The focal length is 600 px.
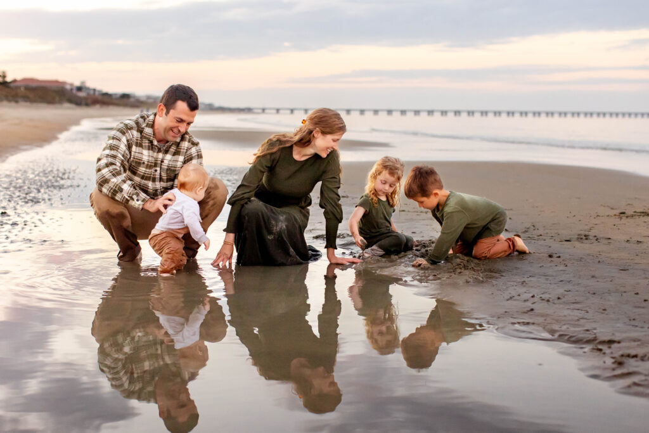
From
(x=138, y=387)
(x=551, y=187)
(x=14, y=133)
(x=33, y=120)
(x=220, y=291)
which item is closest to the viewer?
(x=138, y=387)

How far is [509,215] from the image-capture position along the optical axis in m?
6.69

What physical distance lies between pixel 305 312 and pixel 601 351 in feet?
4.98

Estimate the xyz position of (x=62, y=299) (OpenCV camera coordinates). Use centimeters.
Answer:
(-153, 49, 348)

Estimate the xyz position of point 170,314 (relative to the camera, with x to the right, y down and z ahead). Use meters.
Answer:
(-0.84, 0.54, 3.26)

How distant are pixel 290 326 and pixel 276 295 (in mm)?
631

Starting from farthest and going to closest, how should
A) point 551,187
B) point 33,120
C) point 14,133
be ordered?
1. point 33,120
2. point 14,133
3. point 551,187

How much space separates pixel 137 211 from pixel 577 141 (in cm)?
2153

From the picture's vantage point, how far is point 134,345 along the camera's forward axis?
9.09ft

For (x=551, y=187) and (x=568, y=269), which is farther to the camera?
(x=551, y=187)

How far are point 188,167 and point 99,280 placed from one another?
3.34ft

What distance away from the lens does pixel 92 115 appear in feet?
164

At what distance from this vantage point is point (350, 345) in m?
2.83

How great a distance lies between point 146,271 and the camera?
425 cm

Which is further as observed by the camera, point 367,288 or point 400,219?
point 400,219

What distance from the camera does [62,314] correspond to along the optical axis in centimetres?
320

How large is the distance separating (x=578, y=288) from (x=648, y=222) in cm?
281

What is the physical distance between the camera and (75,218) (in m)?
6.17

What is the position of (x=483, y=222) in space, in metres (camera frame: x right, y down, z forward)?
(1.24, 0.05, 4.65)

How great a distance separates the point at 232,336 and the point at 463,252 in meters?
2.58

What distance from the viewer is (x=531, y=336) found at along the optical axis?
2.93m

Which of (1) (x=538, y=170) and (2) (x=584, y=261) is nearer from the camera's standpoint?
(2) (x=584, y=261)

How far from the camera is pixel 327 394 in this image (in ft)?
7.50
